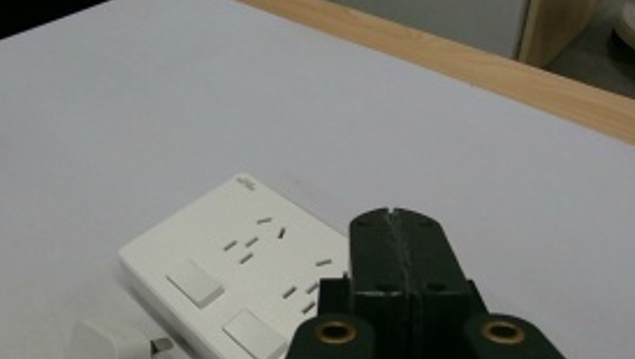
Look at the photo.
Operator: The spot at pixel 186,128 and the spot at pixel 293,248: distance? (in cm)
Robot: 17.1 centimetres
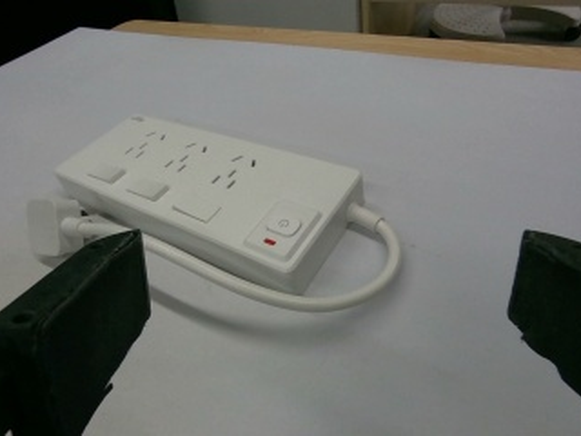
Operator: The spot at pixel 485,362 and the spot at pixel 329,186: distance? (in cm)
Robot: 12.1 centimetres
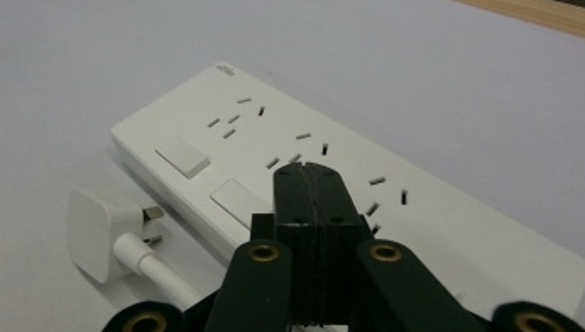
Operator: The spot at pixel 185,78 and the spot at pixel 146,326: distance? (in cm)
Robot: 22.9 centimetres
